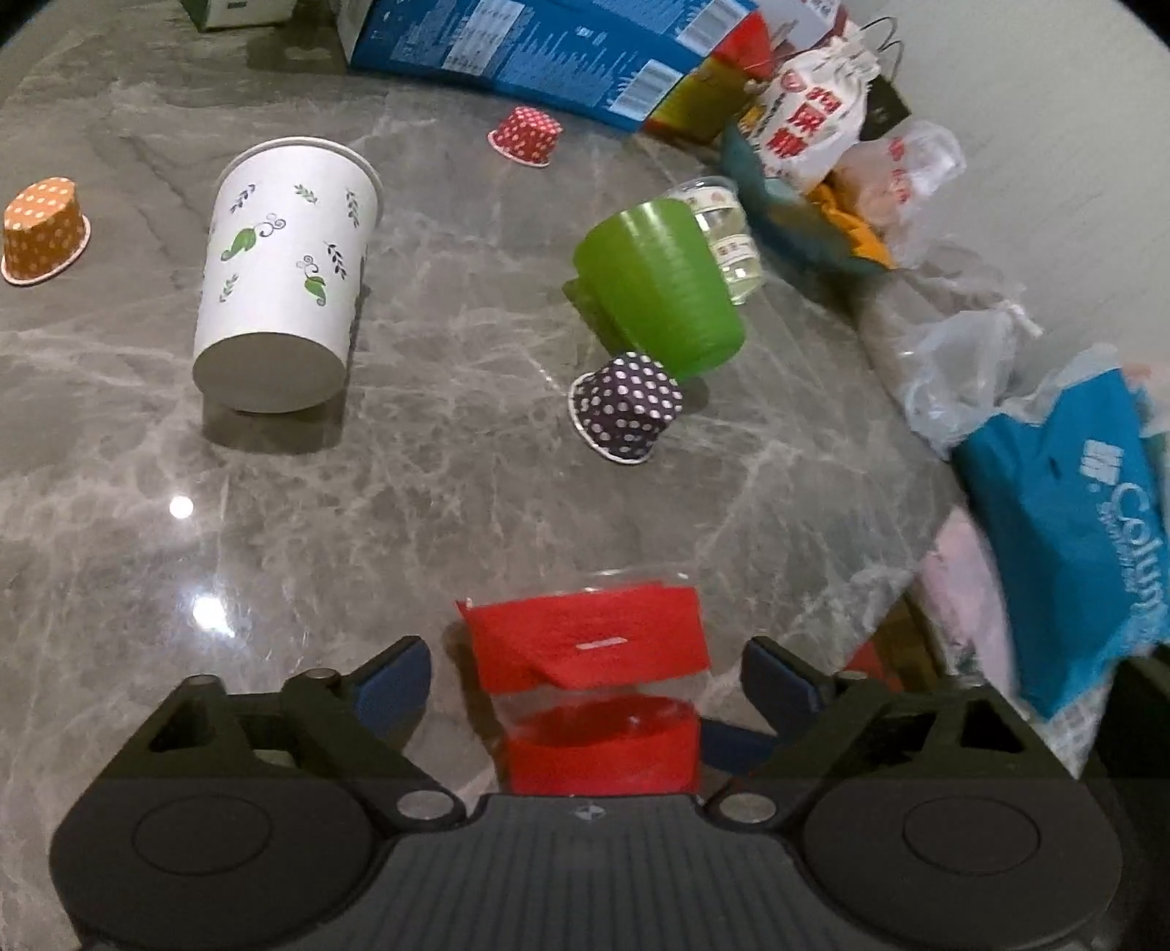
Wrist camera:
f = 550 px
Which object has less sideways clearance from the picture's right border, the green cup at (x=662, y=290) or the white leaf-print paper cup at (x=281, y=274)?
the green cup
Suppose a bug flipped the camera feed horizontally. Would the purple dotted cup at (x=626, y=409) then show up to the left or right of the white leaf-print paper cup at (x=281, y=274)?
left
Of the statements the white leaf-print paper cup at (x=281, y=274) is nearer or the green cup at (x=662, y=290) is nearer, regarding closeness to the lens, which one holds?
the white leaf-print paper cup is nearer
